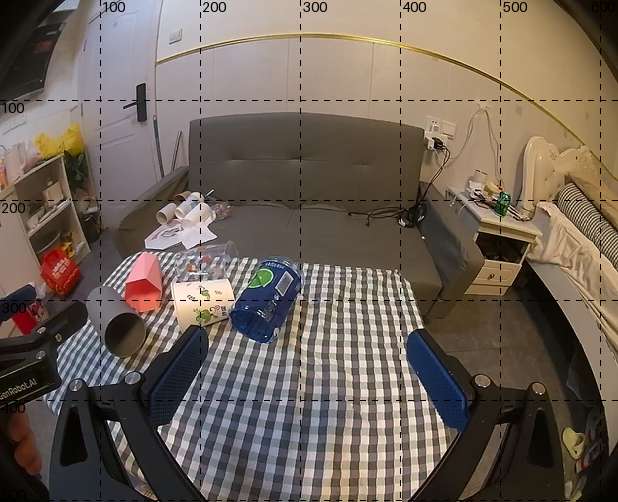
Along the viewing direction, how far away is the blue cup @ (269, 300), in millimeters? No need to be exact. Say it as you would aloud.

Two hundred seventy-five millimetres.

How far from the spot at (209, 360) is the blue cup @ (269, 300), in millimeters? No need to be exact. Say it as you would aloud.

One hundred thirteen millimetres.

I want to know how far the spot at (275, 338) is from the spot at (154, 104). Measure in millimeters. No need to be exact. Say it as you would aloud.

One thousand four hundred ninety-eight millimetres.

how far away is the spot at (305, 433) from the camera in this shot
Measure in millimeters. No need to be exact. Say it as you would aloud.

One hundred ninety-eight millimetres.

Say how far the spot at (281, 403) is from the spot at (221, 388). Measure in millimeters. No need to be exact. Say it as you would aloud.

Seventy-four millimetres.

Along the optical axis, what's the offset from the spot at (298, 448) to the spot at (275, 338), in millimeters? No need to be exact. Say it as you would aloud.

One hundred ten millimetres.

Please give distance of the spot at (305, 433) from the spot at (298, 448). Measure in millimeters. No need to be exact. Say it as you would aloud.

Nineteen millimetres.

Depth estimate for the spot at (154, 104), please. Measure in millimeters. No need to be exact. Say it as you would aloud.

Nine hundred fifty-five millimetres.

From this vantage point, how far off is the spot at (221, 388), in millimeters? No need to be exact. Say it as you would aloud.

Two hundred thirty-four millimetres.

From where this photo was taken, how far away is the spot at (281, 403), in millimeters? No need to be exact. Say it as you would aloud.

Two hundred twenty-six millimetres.

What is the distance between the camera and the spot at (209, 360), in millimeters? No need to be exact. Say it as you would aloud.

Two hundred sixty-two millimetres.

